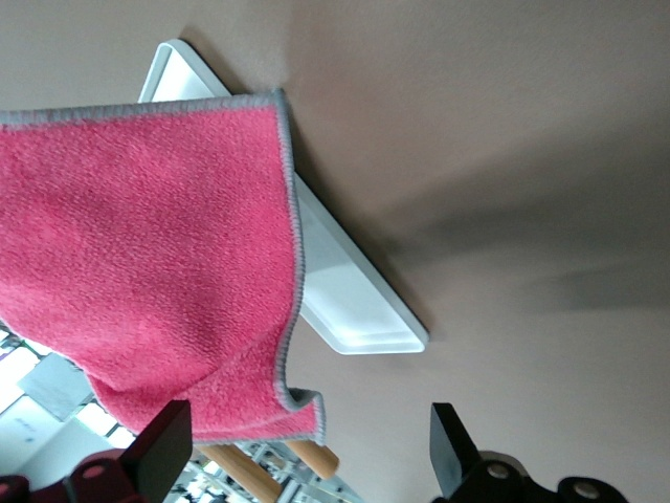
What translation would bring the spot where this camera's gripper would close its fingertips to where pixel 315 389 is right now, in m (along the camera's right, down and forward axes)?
(-0.015, 0.088, 0.294)

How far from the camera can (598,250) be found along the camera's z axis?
0.163 m

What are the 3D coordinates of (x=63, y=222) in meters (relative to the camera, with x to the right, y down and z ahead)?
(-0.120, -0.015, 0.176)

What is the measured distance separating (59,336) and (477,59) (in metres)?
0.217

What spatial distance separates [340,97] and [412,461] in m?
0.411

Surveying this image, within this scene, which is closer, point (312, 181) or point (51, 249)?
point (51, 249)

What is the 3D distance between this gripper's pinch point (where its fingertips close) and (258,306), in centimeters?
5.9

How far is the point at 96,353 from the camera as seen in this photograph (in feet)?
0.657

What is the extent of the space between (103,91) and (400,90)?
0.230 meters

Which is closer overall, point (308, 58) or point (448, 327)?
point (308, 58)

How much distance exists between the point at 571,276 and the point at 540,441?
164 mm

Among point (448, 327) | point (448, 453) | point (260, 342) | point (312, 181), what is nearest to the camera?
point (448, 453)

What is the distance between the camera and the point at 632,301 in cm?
17.0

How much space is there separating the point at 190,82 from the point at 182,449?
0.183m

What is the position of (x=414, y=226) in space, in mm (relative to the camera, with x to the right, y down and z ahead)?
(39, -15, 210)

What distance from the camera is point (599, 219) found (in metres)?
0.154

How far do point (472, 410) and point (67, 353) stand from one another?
0.266 m

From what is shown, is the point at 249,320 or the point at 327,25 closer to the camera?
the point at 327,25

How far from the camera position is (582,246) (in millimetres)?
166

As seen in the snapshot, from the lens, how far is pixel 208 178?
199 millimetres

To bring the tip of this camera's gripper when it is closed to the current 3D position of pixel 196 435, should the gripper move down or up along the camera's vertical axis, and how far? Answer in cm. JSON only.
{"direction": "down", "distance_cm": 2.5}

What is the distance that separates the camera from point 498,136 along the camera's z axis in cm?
15.4

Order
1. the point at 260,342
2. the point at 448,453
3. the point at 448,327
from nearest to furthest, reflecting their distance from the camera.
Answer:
the point at 448,453 < the point at 260,342 < the point at 448,327

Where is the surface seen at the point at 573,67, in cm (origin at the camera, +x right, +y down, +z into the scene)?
(7.4, -5.9, 12.7)

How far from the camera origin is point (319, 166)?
0.218 meters

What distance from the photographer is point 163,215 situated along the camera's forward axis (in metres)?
0.192

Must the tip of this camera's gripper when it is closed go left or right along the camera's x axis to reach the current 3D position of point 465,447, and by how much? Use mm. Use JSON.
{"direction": "right", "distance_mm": 47}
